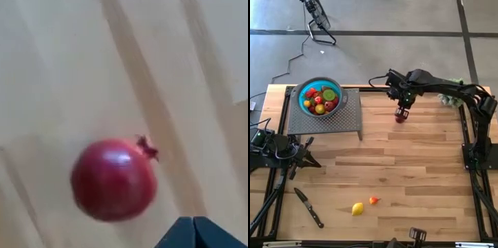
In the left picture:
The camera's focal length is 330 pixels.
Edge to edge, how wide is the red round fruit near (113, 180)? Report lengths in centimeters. 5.1 centimeters
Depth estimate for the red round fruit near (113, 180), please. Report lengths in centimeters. 18.7 centimeters
